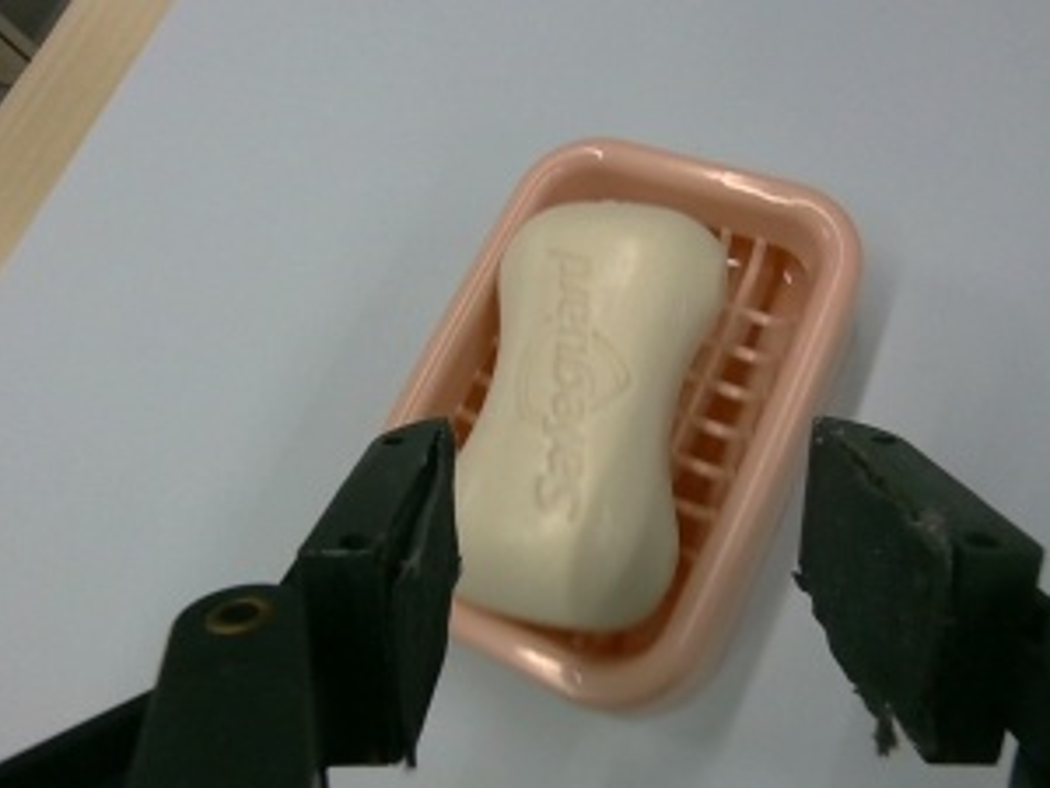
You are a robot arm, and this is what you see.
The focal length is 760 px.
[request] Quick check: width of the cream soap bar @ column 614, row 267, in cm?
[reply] approx. 3.8 centimetres
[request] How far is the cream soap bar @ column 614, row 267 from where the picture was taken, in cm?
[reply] approx. 15.8 centimetres
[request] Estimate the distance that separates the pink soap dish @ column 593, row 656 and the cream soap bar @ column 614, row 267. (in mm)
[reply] approx. 79 millimetres
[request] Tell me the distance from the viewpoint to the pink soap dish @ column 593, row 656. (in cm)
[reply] approx. 14.9 centimetres
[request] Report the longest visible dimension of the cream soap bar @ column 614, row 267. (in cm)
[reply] approx. 8.9 centimetres
